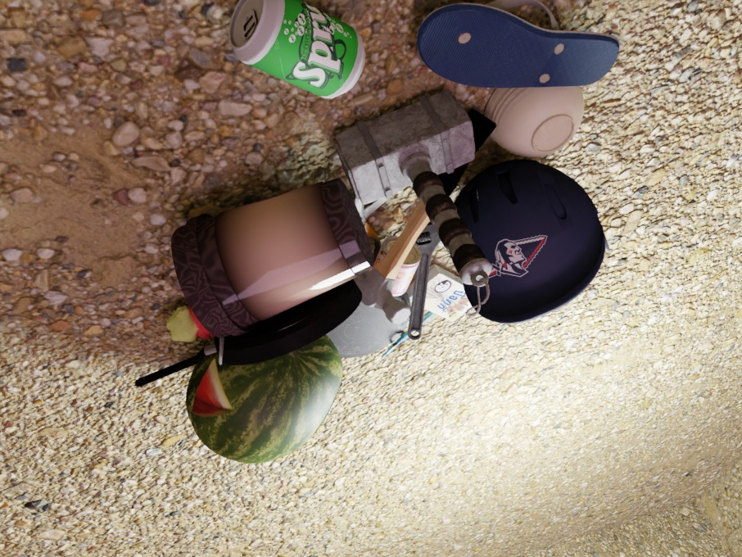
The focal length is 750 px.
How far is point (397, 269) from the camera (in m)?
1.173
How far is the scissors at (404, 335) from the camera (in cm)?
139.8
